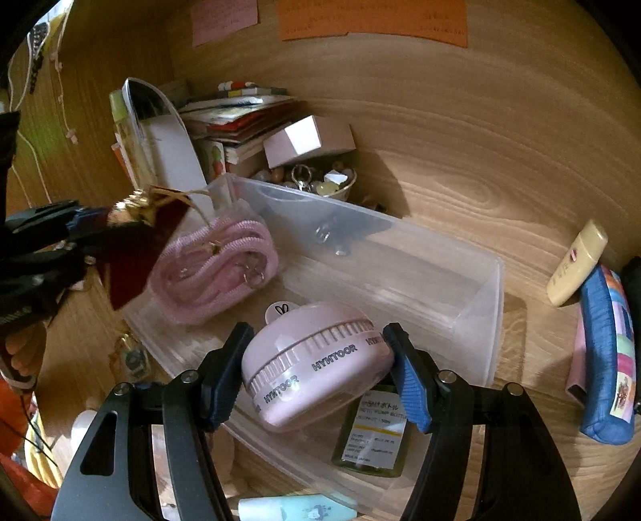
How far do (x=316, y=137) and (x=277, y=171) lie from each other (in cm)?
6.1

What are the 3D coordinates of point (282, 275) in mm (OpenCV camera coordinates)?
(-32, 9, 232)

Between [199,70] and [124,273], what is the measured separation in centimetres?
37.1

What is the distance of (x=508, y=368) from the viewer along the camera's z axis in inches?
5.74

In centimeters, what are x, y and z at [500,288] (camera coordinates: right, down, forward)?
(10.9, 1.3, 11.7)

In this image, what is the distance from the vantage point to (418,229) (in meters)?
0.15

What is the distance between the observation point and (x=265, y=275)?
21.2 centimetres

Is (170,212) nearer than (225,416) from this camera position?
No

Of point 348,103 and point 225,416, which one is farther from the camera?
point 348,103

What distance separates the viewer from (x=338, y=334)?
0.08 m

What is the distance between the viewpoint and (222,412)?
68 millimetres

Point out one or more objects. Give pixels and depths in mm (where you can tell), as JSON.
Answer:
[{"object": "coiled pink cord", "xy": [216, 264]}, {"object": "cream tube", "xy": [577, 264]}, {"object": "small bottle", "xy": [372, 437], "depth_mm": 99}, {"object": "pouch", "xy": [128, 249], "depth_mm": 105}, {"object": "pink box", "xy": [308, 140], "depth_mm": 207}, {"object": "bin stand stacked books", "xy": [236, 120], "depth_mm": 191}]

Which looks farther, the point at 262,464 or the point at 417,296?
the point at 417,296

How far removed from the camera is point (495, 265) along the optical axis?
5.15 inches

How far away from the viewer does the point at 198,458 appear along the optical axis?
0.136ft

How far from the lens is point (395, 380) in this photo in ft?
0.29

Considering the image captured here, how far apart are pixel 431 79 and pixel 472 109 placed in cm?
4.7

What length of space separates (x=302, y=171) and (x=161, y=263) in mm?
159
